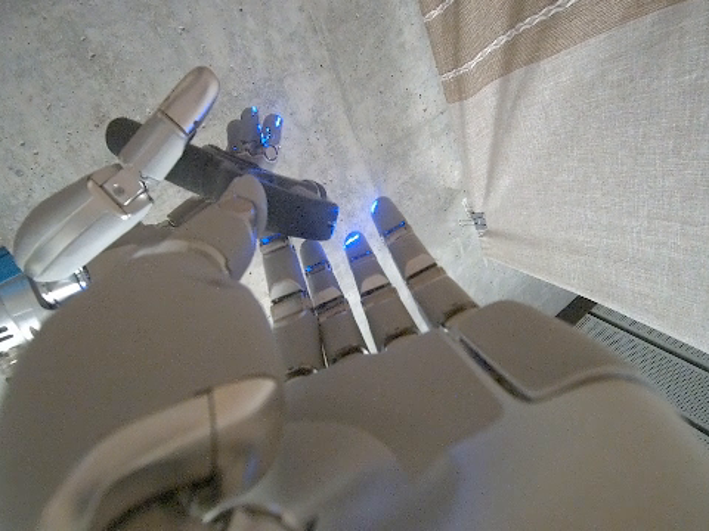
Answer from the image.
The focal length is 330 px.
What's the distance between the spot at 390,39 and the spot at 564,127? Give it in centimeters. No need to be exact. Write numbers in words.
thirty-nine centimetres

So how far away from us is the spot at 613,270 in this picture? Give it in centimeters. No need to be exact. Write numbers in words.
fifty-nine centimetres

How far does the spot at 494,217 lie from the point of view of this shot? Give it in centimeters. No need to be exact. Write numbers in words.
eighty-two centimetres

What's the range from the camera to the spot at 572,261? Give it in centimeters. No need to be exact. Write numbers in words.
sixty-six centimetres

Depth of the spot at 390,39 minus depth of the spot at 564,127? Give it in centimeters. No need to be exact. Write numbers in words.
seventeen centimetres

